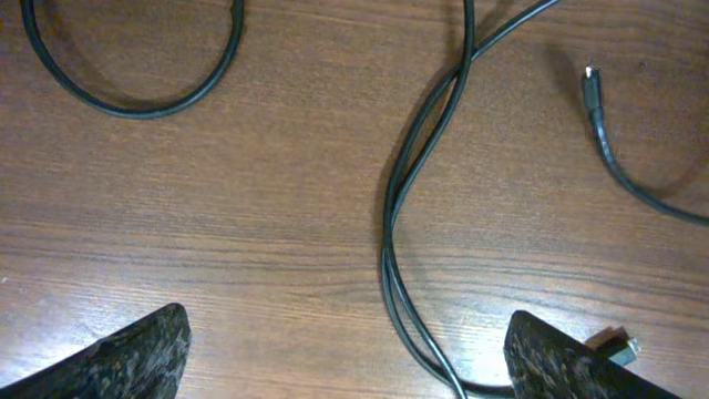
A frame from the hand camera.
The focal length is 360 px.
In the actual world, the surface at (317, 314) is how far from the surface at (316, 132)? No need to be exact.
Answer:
I'd say 0.12m.
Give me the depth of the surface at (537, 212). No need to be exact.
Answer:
Roughly 0.23m.
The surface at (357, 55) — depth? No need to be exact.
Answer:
Depth: 0.22m.
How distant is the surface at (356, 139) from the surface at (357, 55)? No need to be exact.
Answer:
Just about 0.05m.
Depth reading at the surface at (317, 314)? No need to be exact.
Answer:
Looks like 0.23m.
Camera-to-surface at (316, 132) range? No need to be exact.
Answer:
About 0.22m from the camera.
